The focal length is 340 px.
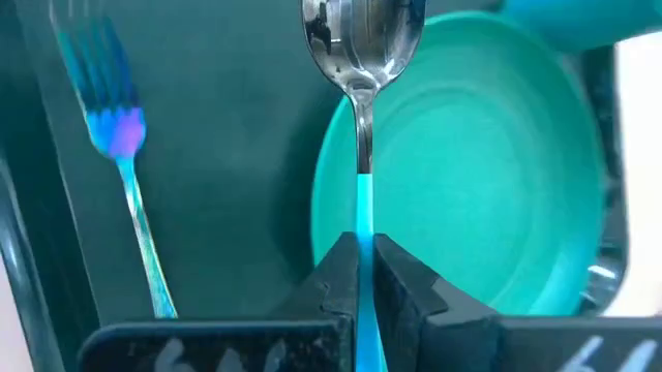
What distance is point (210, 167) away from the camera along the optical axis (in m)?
0.189

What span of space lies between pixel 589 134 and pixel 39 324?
1.256 feet

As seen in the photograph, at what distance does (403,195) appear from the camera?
22.8 cm

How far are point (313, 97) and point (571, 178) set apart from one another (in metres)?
0.231

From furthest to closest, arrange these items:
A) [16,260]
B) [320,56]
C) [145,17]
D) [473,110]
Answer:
[473,110]
[145,17]
[16,260]
[320,56]

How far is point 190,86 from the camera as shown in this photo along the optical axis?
7.15 inches

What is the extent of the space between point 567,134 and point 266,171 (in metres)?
0.248

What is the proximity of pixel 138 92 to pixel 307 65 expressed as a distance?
95 millimetres

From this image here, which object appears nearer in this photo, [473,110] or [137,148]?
[137,148]

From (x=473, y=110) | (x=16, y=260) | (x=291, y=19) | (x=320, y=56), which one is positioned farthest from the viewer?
(x=473, y=110)

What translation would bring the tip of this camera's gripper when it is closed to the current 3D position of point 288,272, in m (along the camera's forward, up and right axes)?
(0.100, -0.033, -0.039)

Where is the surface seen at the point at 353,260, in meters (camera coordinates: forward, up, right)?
(0.082, -0.018, 0.005)

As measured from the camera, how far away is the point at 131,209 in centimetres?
17.4

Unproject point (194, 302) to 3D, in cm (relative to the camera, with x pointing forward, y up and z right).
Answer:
(19.0, -6.5, -7.9)

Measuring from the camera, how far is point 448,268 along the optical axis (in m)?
0.249

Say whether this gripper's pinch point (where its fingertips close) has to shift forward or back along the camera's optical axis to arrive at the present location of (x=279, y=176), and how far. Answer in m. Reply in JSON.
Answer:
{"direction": "forward", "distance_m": 0.095}

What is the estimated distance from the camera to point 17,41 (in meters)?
0.152

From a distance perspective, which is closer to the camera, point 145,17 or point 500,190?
point 145,17

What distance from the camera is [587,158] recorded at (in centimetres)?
27.7

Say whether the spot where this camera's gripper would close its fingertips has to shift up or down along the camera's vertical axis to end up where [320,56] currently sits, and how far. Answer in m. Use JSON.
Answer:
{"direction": "up", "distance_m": 0.062}

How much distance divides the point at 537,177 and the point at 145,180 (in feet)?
0.949

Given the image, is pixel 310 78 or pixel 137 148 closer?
pixel 137 148

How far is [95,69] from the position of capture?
16.3 centimetres

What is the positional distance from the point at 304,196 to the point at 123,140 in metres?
0.103

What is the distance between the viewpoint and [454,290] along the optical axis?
6.7 cm

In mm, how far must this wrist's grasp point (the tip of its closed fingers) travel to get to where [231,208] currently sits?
111

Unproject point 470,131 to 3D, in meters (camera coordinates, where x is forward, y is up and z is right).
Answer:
(0.249, 0.043, 0.101)
